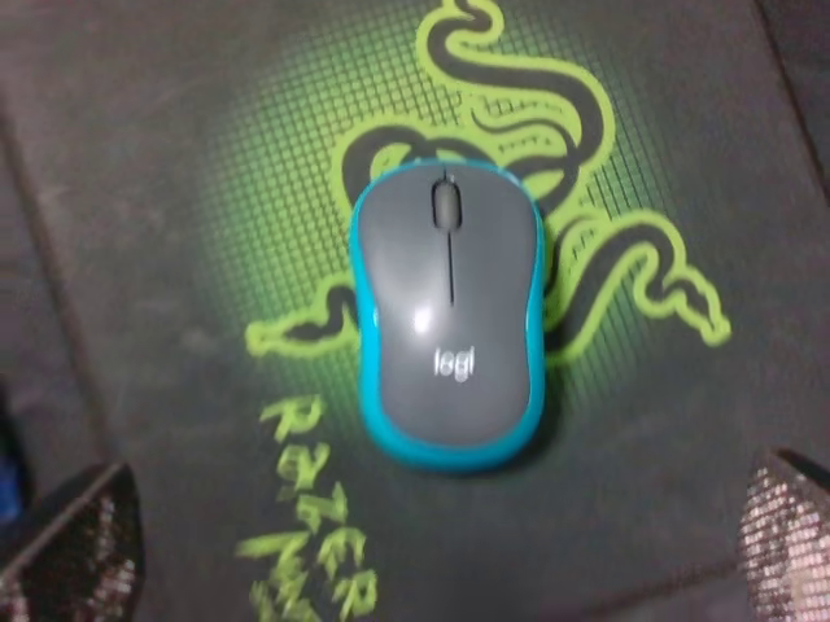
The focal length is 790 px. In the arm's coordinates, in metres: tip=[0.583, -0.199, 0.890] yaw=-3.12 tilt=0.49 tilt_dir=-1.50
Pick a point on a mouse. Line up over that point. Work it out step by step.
Mouse: pixel (445, 233)
Going straight down, the gripper lands at: (421, 453)
Error right in the picture ≈ 0.006 m
Error up in the picture ≈ 0.062 m
Picture right, in the arm's axes = (cos(yaw), sin(yaw)) = (cos(-3.12), sin(-3.12)) = (-1.000, -0.022)
Picture up, in the arm's axes = (-sin(yaw), cos(yaw)) = (0.022, -1.000)
Move = error right * picture right + error up * picture up = 0.006 * (-1.000, -0.022) + 0.062 * (0.022, -1.000) = (-0.005, -0.062) m
New position = tip + move = (0.583, -0.199) + (-0.005, -0.062) = (0.578, -0.261) m
Distance to move = sqrt((-0.005)^2 + (-0.062)^2) = 0.062 m
Lined up to begin with (within 0.02 m)? 0.062 >= 0.02, so no
